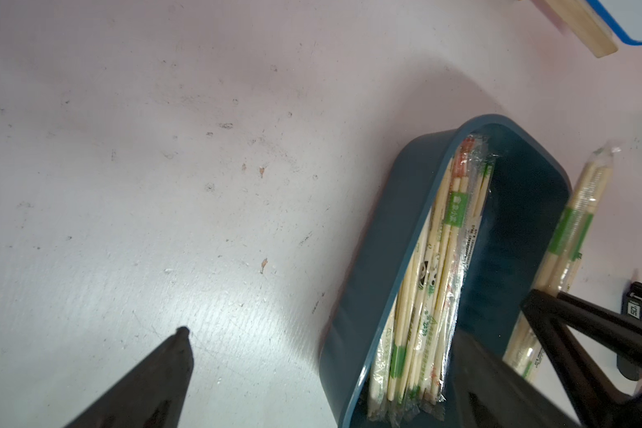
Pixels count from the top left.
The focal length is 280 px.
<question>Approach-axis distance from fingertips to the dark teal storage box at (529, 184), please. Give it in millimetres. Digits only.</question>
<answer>161</answer>
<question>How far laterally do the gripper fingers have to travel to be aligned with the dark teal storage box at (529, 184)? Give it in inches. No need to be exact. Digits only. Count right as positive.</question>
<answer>7</answer>
